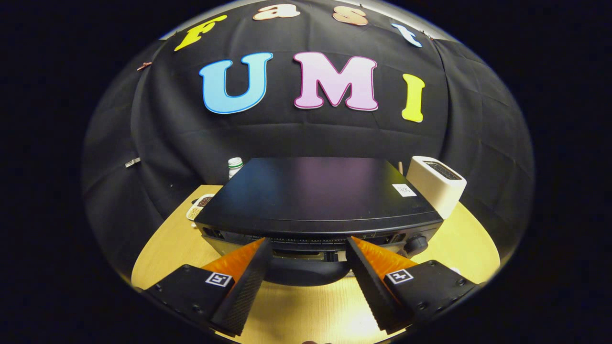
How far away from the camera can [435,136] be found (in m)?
0.691

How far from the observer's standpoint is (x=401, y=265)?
0.256 ft

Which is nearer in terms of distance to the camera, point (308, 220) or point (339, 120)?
point (308, 220)

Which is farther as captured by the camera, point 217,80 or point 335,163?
point 217,80

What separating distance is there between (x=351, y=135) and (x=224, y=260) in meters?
0.679

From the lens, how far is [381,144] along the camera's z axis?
68.4 cm

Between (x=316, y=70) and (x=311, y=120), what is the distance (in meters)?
0.255

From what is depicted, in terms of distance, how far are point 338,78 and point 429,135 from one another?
630 millimetres

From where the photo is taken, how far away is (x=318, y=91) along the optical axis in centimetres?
54.7

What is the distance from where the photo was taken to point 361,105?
1.927ft

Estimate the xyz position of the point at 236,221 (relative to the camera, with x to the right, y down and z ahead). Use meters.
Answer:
(-0.083, 0.056, 0.158)

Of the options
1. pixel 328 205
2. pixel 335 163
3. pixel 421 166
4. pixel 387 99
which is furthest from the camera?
pixel 387 99

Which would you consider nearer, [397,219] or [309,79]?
[397,219]

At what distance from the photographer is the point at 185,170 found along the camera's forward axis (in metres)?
0.598

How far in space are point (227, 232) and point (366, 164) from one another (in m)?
0.277

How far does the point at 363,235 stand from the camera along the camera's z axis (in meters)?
0.146

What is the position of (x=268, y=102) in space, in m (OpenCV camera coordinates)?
(-0.164, -0.350, 0.543)

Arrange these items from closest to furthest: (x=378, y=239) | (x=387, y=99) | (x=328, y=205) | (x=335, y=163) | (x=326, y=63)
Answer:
(x=378, y=239) < (x=328, y=205) < (x=335, y=163) < (x=326, y=63) < (x=387, y=99)

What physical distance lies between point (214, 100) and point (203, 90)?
0.308ft

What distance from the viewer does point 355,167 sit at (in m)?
0.287

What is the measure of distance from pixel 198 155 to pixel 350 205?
720mm

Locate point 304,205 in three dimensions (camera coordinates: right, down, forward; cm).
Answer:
(-0.7, 3.8, 18.8)

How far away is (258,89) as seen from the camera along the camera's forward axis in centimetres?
50.5
